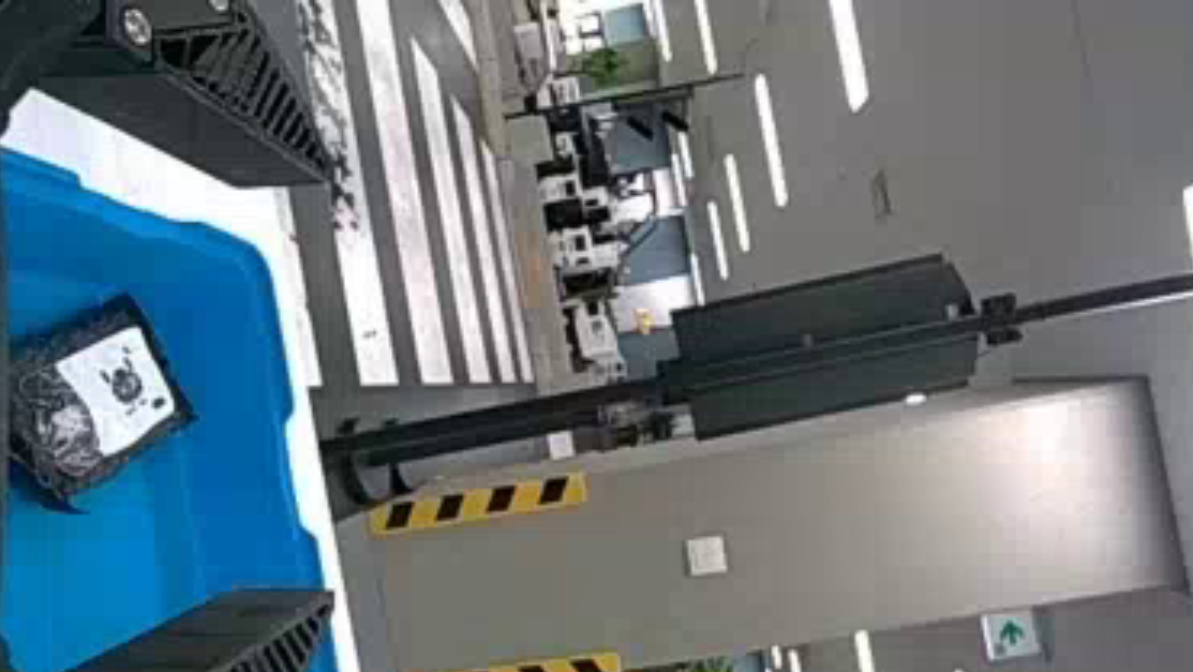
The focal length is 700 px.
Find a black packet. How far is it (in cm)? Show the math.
Position in the image: (98, 400)
Edges: (52, 333), (121, 471)
Size in pixels = √((121 − 52)² + (471 − 333)²) = 154 px
Actual size ≈ 8.1 cm
Depth = focal length × actual size ÷ size in pixels = 700 × 8.1 ÷ 154 = 36.8 cm
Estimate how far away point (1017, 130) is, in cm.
283.4
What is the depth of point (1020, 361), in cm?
306.4
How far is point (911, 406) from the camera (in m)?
2.693
